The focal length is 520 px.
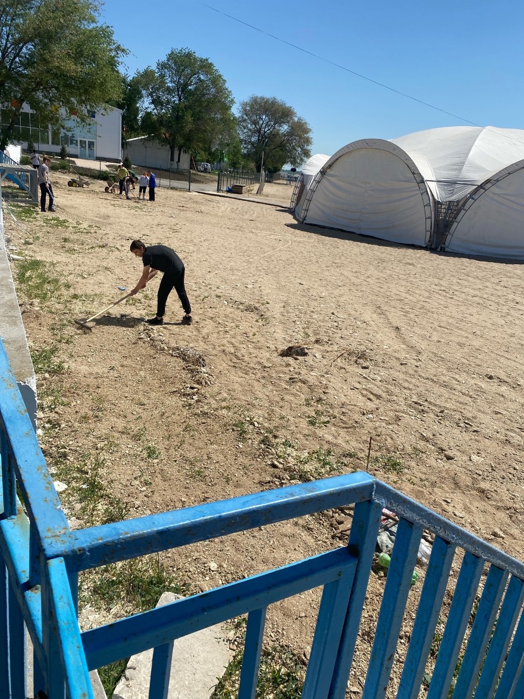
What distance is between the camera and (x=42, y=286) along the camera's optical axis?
27.2 ft

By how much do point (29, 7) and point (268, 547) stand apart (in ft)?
89.6

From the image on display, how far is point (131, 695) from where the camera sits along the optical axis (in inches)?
88.0

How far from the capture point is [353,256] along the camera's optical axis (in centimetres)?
1562

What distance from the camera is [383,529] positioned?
3.78 meters

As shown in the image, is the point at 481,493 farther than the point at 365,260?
No

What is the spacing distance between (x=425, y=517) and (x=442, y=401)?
16.4ft

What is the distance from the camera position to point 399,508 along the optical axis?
4.42ft

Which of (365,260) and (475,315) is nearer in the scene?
(475,315)

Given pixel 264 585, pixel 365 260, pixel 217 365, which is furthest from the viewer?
pixel 365 260

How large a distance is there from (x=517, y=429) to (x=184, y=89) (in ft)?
162

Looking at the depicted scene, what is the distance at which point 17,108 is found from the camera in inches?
925

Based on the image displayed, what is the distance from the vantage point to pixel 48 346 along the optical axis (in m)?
6.18

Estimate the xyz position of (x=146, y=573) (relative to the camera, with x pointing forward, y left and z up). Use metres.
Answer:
(3.10, 0.69, -1.33)

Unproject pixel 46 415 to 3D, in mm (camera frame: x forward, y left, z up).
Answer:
(4754, 1978, -608)

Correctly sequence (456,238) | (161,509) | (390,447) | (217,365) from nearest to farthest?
(161,509) < (390,447) < (217,365) < (456,238)

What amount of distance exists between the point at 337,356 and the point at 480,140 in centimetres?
1718

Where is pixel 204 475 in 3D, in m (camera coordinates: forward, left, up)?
(4.30, 0.48, -1.04)

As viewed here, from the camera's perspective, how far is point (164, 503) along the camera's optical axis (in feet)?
12.7

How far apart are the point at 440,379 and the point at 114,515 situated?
15.2 ft

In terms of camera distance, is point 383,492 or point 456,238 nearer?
point 383,492

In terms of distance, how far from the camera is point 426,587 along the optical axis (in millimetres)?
1508

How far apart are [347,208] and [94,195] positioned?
433 inches
